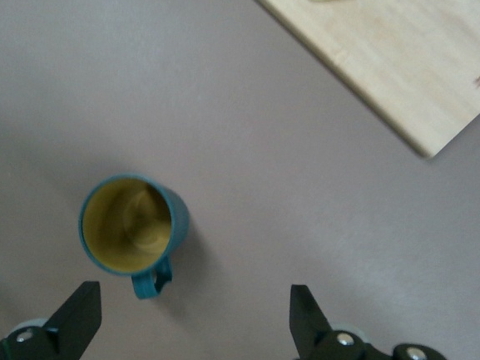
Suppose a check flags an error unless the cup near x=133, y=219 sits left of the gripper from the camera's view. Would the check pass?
Yes
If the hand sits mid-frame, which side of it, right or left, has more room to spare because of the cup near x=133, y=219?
Right
